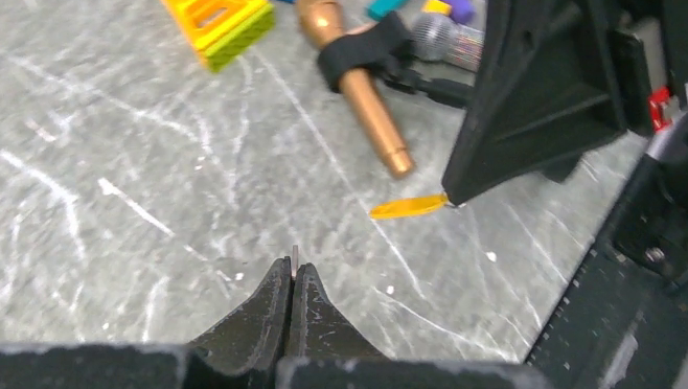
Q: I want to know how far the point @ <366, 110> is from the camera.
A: 460 millimetres or so.
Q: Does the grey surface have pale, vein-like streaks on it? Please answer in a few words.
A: Yes, it does.
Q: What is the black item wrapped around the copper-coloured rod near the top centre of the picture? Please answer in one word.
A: Strap
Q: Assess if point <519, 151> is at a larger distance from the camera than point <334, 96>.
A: no
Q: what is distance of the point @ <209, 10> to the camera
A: Approximately 502 millimetres.
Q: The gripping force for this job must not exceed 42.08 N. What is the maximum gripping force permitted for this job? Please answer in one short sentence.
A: The maximum permitted gripping force is 42.08 N.
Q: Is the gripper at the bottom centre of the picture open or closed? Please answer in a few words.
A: It is closed.
